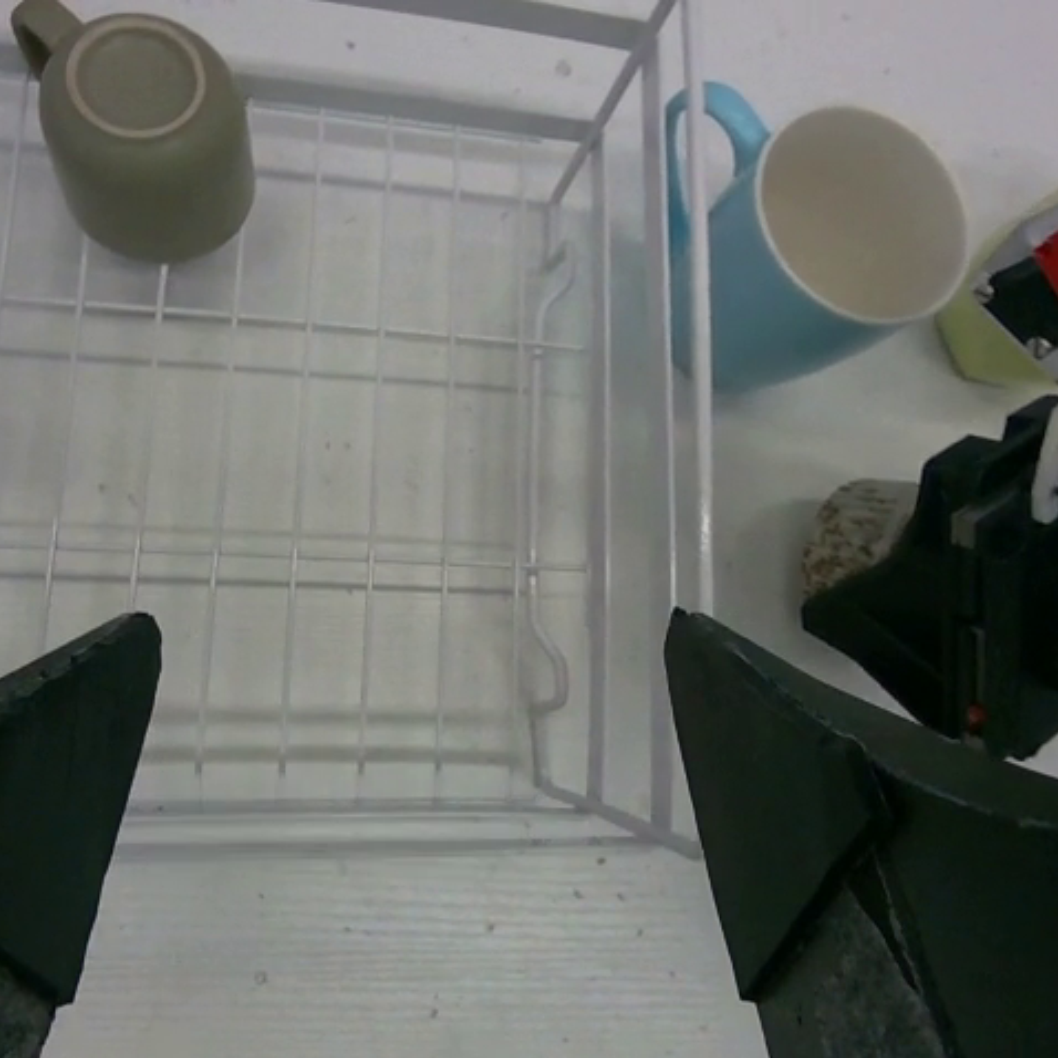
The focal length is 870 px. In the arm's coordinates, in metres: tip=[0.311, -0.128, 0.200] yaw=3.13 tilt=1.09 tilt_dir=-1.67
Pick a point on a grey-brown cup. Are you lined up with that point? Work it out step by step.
Grey-brown cup: at (140, 100)
Going straight down, the gripper lands at: (338, 716)
Gap right in the image ≈ -0.070 m
Gap up in the image ≈ 0.174 m
Image right, in the arm's axes = (cos(yaw), sin(yaw)) = (cos(3.13), sin(3.13)) = (-1.000, 0.012)
Image up, in the arm's axes = (-sin(yaw), cos(yaw)) = (-0.012, -1.000)
Move = gap right · image right + gap up · image up = -0.070 · (-1.000, 0.012) + 0.174 · (-0.012, -1.000) = (0.068, -0.175) m
New position = tip + move = (0.311, -0.128) + (0.068, -0.175) = (0.379, -0.303) m
Distance to move = √(0.068² + (-0.175)²) = 0.188 m
Lined up (within 0.02 m)? 0.188 ≥ 0.02, so no
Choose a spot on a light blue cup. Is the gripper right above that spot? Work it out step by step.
Light blue cup: at (839, 233)
Going straight down, the gripper lands at: (338, 716)
Gap right in the image ≈ 0.180 m
Gap up in the image ≈ 0.179 m
Image right, in the arm's axes = (cos(yaw), sin(yaw)) = (cos(3.13), sin(3.13)) = (-1.000, 0.012)
Image up, in the arm's axes = (-sin(yaw), cos(yaw)) = (-0.012, -1.000)
Move = gap right · image right + gap up · image up = 0.180 · (-1.000, 0.012) + 0.179 · (-0.012, -1.000) = (-0.182, -0.177) m
New position = tip + move = (0.311, -0.128) + (-0.182, -0.177) = (0.129, -0.305) m
Distance to move = √((-0.182)² + (-0.177)²) = 0.254 m
Lined up (within 0.02 m)? 0.254 ≥ 0.02, so no
